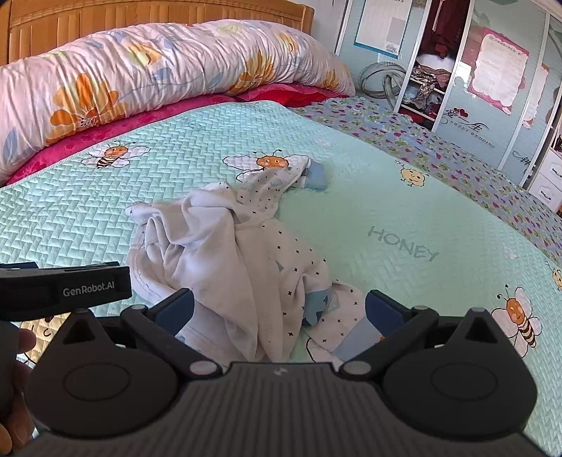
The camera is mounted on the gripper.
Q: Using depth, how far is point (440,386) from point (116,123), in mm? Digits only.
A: 717
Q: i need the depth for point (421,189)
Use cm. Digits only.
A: 59.5
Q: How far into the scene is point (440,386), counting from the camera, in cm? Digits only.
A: 4.3
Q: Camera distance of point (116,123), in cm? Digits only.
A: 51.5
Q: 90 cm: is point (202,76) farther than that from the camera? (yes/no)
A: No
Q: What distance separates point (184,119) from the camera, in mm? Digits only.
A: 615
